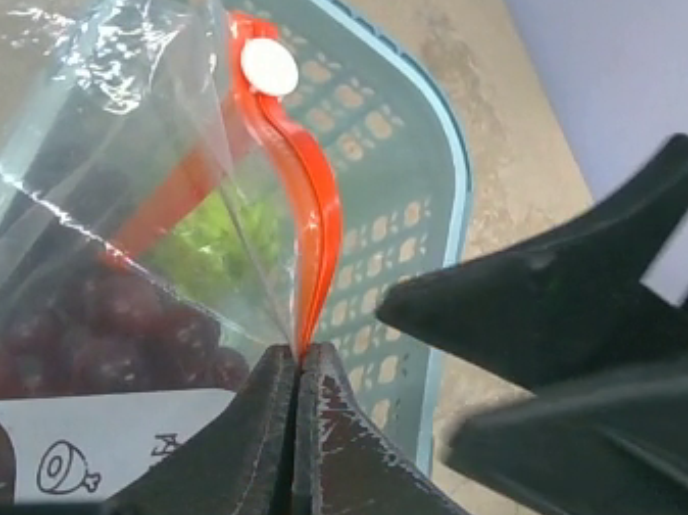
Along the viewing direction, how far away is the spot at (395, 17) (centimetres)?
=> That's 70.8 cm.
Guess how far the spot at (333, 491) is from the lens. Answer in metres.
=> It's 0.081 m away.
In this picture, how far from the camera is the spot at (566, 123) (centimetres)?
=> Maybe 87.1 cm.
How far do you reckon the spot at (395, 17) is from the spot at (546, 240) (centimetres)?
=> approx 50.3 cm
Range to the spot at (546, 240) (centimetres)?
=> 25.1 cm from the camera.
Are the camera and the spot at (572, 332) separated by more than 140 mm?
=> yes
